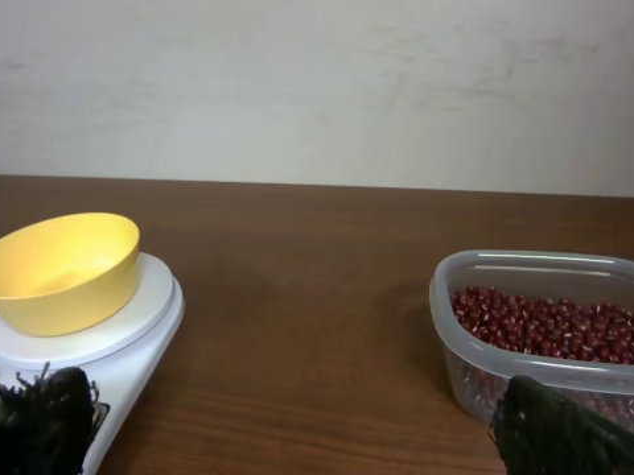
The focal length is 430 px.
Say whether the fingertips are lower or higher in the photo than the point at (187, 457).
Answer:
higher
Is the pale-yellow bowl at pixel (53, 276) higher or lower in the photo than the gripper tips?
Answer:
higher
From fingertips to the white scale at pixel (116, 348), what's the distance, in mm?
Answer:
252
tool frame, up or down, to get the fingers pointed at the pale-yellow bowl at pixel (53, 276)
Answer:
down
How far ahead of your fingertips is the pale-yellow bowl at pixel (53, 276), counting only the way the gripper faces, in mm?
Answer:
243
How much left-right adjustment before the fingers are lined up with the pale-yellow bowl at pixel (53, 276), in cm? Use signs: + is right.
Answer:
-21.1
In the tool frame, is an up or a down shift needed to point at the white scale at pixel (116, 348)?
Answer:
down
